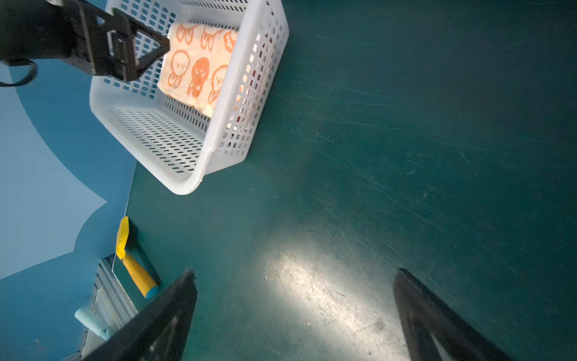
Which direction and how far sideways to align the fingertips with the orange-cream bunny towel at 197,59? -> 14.8 cm to the left
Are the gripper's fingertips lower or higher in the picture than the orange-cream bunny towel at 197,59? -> lower
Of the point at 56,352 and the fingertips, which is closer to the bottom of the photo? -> the point at 56,352
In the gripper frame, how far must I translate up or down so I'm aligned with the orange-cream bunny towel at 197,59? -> 9.0 cm up
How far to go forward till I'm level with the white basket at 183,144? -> 23.3 cm
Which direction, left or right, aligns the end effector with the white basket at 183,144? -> left
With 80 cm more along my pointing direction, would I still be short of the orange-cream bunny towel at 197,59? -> no
